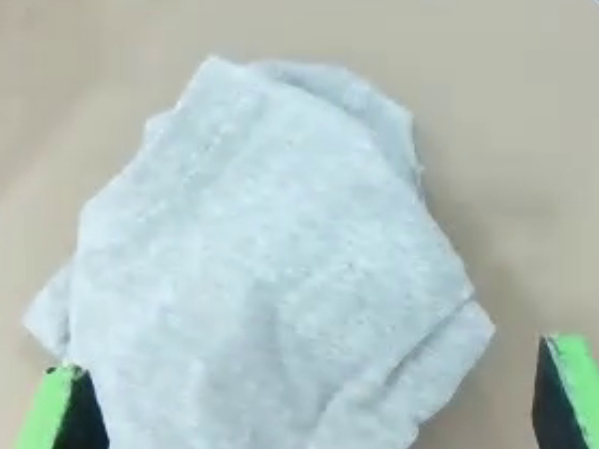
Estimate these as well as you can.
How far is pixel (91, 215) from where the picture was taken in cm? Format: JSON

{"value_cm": 32.2}

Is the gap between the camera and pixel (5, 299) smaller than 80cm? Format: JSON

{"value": true}

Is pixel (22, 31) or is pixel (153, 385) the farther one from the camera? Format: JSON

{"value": "pixel (22, 31)"}

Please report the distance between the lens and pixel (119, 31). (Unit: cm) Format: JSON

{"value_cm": 39.0}

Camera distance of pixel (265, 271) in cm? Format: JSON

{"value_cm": 30.2}

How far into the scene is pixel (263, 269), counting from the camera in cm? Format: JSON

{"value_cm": 30.2}

